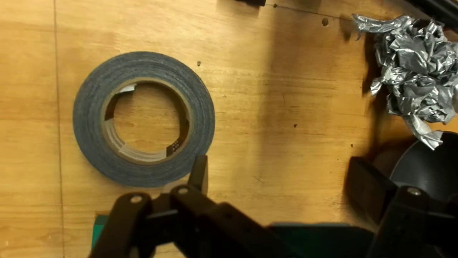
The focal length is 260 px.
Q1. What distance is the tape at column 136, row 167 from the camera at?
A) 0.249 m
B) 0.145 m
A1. A

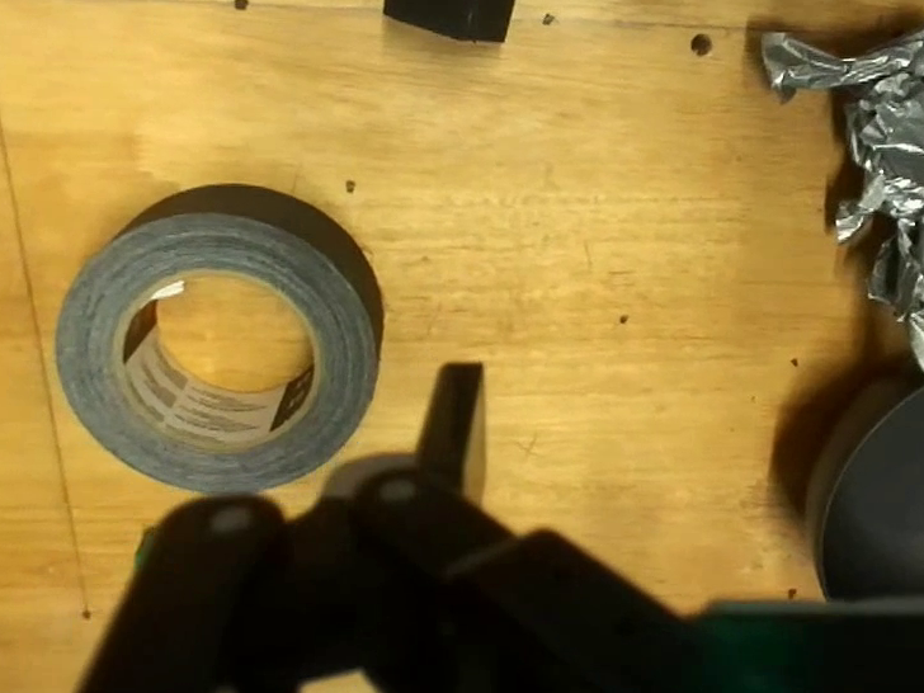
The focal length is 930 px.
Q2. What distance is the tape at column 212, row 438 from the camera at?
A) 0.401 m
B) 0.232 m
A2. A

